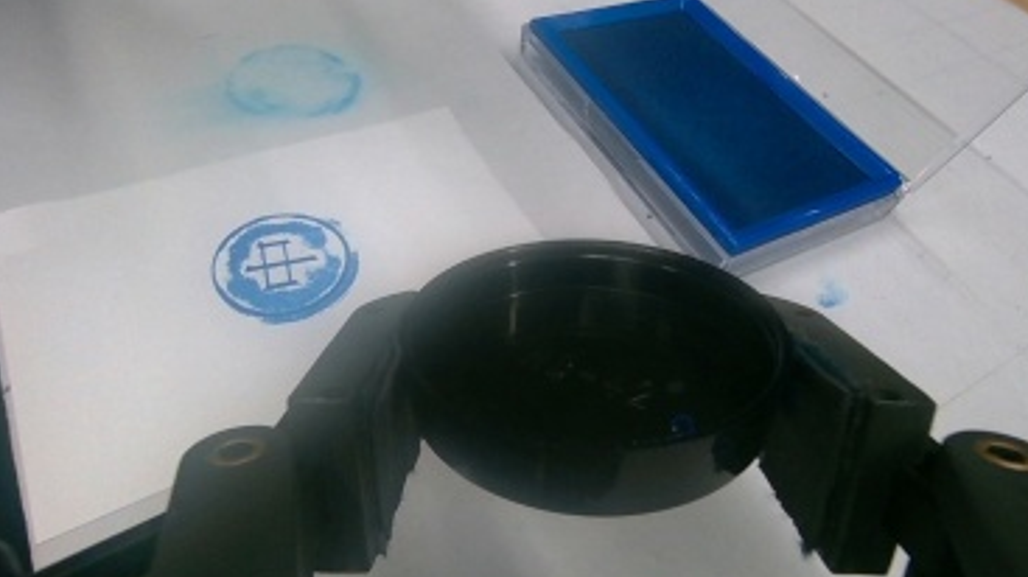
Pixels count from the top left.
Query: To grasp the stamp at (x=287, y=259), what opening width is needed? Round it. Spell it out.
Result: Four centimetres
